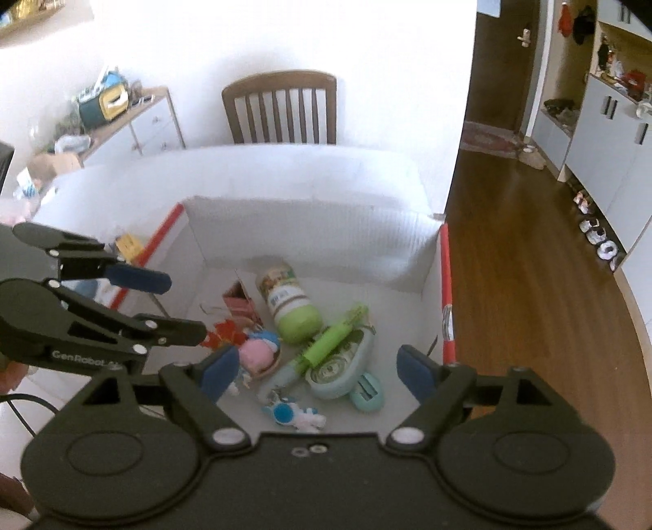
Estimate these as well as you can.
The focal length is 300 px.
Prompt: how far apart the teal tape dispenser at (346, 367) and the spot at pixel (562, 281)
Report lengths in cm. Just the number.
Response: 155.9

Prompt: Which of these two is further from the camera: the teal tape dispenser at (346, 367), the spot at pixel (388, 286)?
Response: spot at pixel (388, 286)

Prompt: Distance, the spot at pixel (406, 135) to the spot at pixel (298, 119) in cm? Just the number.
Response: 45.4

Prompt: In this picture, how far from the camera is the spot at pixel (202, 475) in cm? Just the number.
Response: 4.3

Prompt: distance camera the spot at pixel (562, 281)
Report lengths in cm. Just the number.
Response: 119.8

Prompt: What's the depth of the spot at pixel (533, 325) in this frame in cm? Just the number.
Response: 107.3

